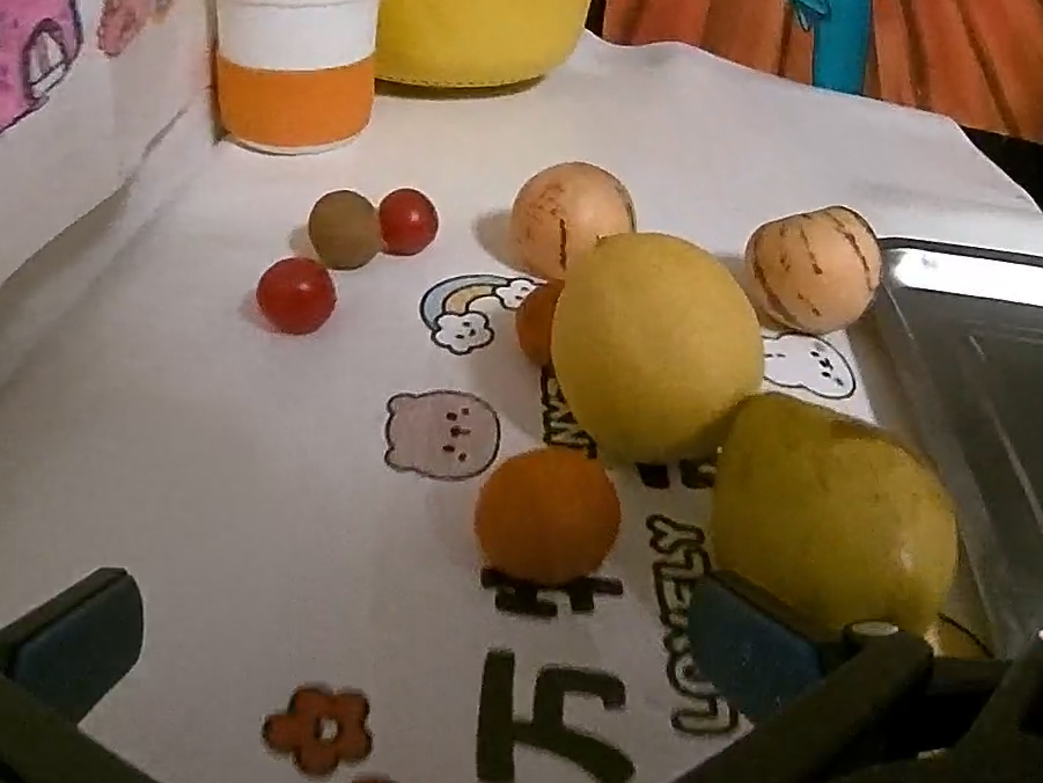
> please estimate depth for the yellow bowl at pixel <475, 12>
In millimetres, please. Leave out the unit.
432
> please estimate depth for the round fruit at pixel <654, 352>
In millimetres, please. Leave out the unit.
203
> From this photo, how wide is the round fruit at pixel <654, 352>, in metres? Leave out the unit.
0.055
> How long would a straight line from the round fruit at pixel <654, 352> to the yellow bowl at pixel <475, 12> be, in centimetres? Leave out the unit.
29.6
